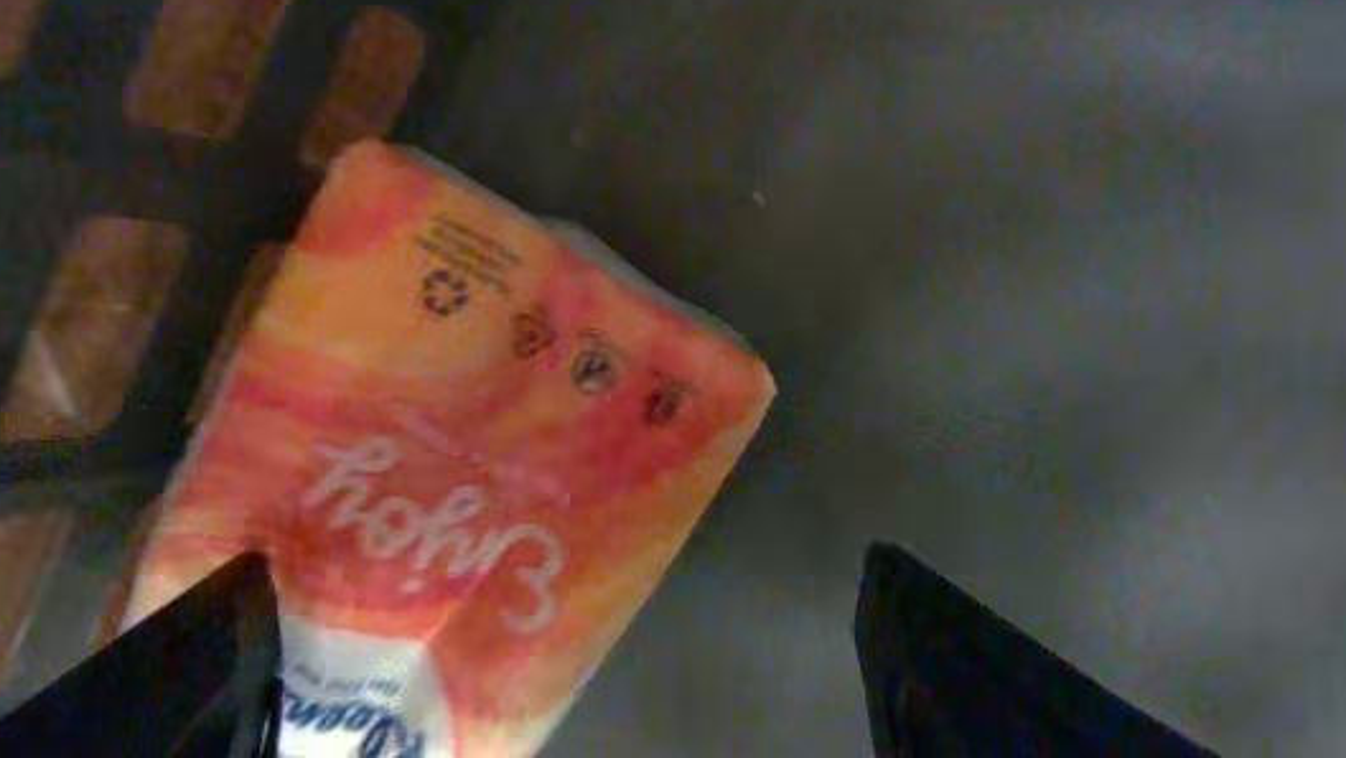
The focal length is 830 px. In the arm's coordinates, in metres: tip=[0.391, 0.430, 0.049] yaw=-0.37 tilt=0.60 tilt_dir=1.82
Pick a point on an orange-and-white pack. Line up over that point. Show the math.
Orange-and-white pack: pixel (469, 428)
Going straight down, the gripper lands at: (567, 594)
Gap right in the image: about -0.007 m
Gap up in the image: about 0.020 m
Image right, in the arm's axes = (cos(yaw), sin(yaw)) = (cos(-0.37), sin(-0.37)) = (0.932, -0.362)
Image up, in the arm's axes = (-sin(yaw), cos(yaw)) = (0.362, 0.932)
Move = gap right * image right + gap up * image up = -0.007 * (0.932, -0.362) + 0.020 * (0.362, 0.932) = (0.001, 0.021) m
Goal = tip + move = (0.391, 0.430) + (0.001, 0.021) = (0.392, 0.451) m
Distance to move = sqrt(0.001^2 + 0.021^2) = 0.021 m
Lined up before moving (within 0.02 m)? 0.021 >= 0.02, so no
